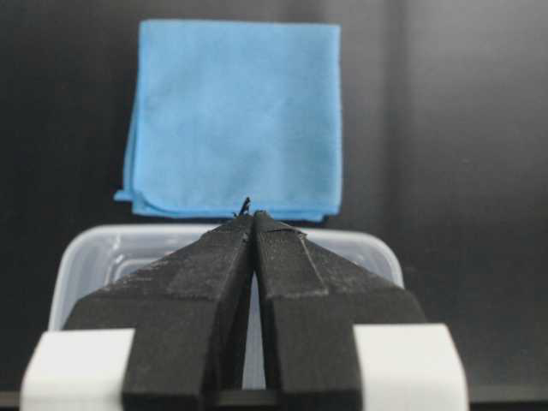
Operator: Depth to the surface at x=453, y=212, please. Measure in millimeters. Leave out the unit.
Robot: 378
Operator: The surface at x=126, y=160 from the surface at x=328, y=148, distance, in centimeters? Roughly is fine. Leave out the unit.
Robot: 14
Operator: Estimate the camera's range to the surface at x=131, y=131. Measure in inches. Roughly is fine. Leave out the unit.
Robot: 15
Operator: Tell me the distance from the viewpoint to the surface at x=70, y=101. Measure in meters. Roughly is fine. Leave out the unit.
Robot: 0.39
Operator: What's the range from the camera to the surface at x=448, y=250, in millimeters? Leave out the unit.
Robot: 375
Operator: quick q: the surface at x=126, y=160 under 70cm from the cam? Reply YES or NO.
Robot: YES
